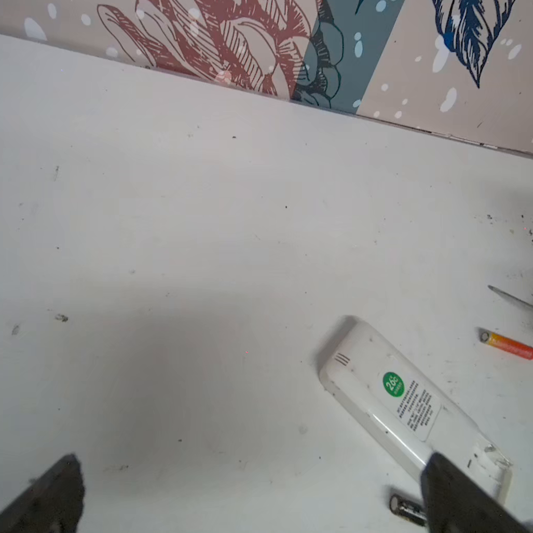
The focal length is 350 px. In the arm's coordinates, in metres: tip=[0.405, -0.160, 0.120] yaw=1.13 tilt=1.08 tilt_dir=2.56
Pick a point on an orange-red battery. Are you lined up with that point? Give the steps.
Orange-red battery: pixel (496, 340)
Where the gripper would land if lowered straight down: (191, 498)
Offset right in the image ≈ 0.235 m
Offset up in the image ≈ 0.103 m
Image right, in the arm's axes = (cos(yaw), sin(yaw)) = (cos(1.13), sin(1.13)) = (0.427, 0.904)
Image up, in the arm's axes = (-sin(yaw), cos(yaw)) = (-0.904, 0.427)
Move = offset right * image right + offset up * image up = 0.235 * (0.427, 0.904) + 0.103 * (-0.904, 0.427) = (0.007, 0.256) m
Goal = tip + move = (0.405, -0.160) + (0.007, 0.256) = (0.412, 0.096) m
Length of the move = sqrt(0.007^2 + 0.256^2) = 0.256 m
Lined up (within 0.02 m)? 0.256 >= 0.02, so no
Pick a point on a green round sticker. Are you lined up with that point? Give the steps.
Green round sticker: pixel (392, 382)
Where the gripper would land if lowered straight down: (191, 498)
Offset right in the image ≈ 0.121 m
Offset up in the image ≈ 0.060 m
Image right, in the arm's axes = (cos(yaw), sin(yaw)) = (cos(1.13), sin(1.13)) = (0.427, 0.904)
Image up, in the arm's axes = (-sin(yaw), cos(yaw)) = (-0.904, 0.427)
Move = offset right * image right + offset up * image up = 0.121 * (0.427, 0.904) + 0.060 * (-0.904, 0.427) = (-0.003, 0.135) m
Goal = tip + move = (0.405, -0.160) + (-0.003, 0.135) = (0.402, -0.025) m
Length of the move = sqrt((-0.003)^2 + 0.135^2) = 0.135 m
Lined up (within 0.02 m)? 0.135 >= 0.02, so no
